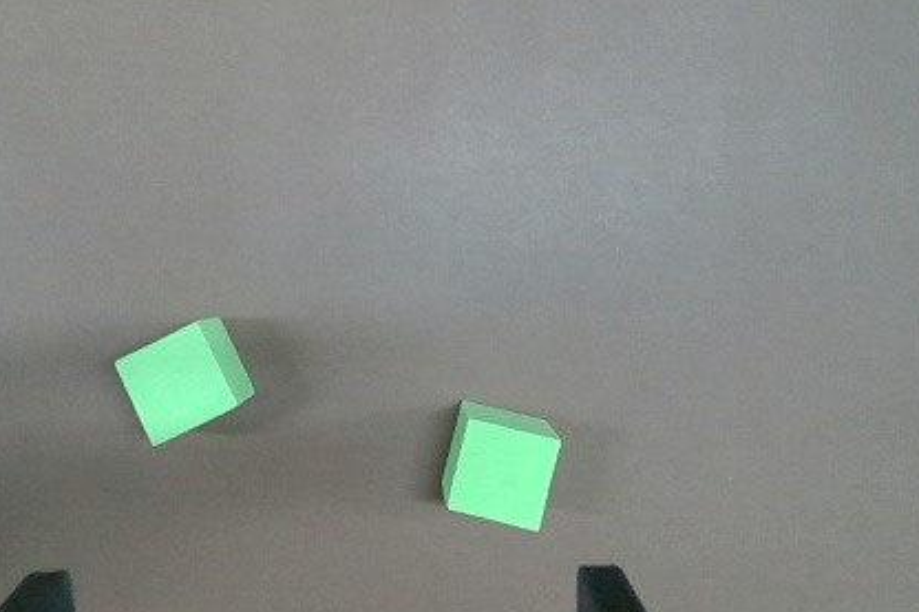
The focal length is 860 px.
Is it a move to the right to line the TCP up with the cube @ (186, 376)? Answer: No.
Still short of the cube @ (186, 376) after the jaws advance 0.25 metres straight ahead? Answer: Yes.
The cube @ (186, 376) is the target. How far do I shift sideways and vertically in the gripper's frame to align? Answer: Left 0.109 metres / down 0.049 metres.
